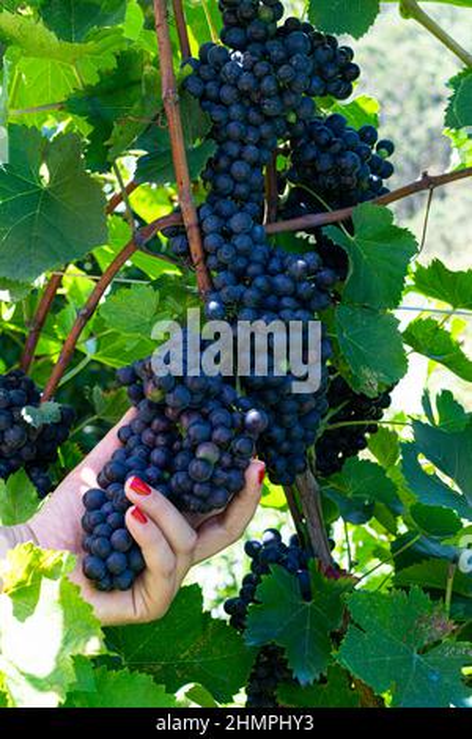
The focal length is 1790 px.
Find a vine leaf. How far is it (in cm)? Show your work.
Position in the image: (186, 648)
Endpoints: (107, 629), (250, 665)
Apparent size = √((250 - 107)² + (665 - 629)²) = 147 px
Physical size ≈ 11.4 cm
Depth = focal length · physical size / apparent size = 1790 · 11.4 / 147 = 138.8 cm
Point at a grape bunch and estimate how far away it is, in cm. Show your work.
Position in the image: (167, 459)
Endpoints: (85, 574), (225, 382)
Apparent size = √((225 - 85)² + (574 - 382)²) = 238 px
Physical size ≈ 16.3 cm
Depth = focal length · physical size / apparent size = 1790 · 16.3 / 238 = 122.6 cm
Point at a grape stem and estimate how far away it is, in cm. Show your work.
Position in the image: (98, 297)
Endpoints: (43, 401), (170, 214)
Apparent size = √((170 - 43)² + (401 - 214)²) = 226 px
Physical size ≈ 17.6 cm
Depth = focal length · physical size / apparent size = 1790 · 17.6 / 226 = 139.4 cm
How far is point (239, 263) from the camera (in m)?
1.288
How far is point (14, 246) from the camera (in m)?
1.352
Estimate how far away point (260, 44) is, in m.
1.321
